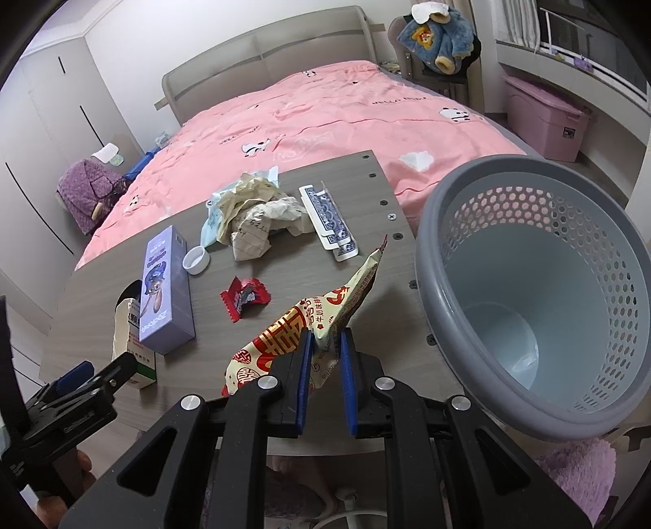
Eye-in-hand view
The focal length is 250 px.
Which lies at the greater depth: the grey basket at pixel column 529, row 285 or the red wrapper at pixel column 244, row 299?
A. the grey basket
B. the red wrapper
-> A
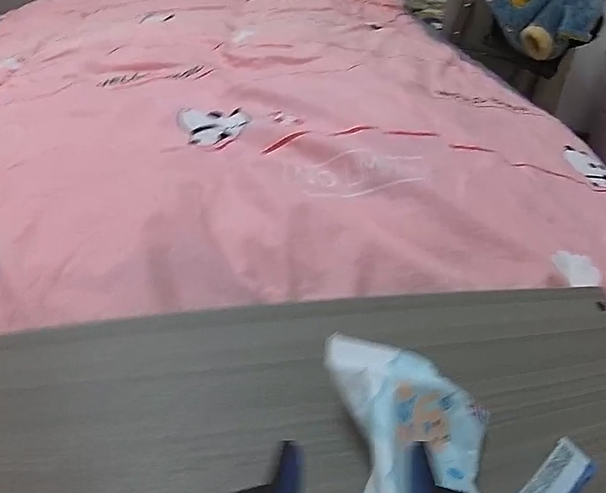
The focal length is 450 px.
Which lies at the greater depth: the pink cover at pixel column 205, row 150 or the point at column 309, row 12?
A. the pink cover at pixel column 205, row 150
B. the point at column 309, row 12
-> B
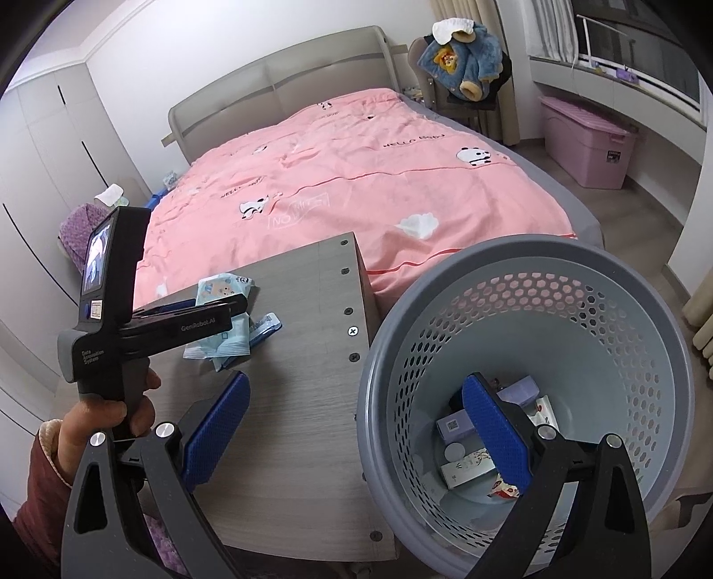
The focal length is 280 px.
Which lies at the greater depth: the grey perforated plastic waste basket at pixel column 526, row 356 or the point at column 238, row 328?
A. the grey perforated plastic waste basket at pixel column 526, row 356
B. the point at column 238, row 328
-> A
